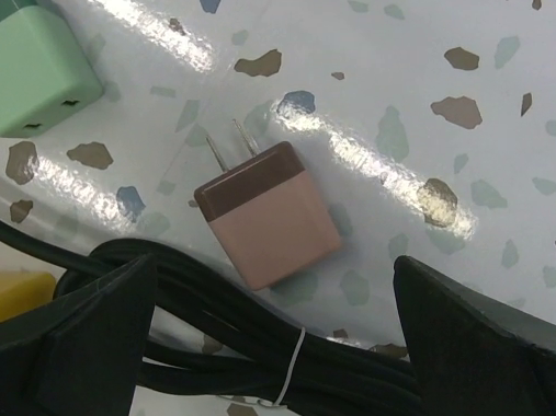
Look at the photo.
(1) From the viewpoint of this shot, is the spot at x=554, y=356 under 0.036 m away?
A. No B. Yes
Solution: A
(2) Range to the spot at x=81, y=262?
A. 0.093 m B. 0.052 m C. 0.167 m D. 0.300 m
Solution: C
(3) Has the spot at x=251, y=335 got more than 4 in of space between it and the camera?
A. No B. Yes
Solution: B
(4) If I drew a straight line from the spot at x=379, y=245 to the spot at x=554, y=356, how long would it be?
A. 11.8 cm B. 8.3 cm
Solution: A
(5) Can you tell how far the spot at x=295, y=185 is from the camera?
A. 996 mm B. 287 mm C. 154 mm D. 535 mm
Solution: C
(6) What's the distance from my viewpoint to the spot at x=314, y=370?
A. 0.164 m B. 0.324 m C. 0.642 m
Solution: A
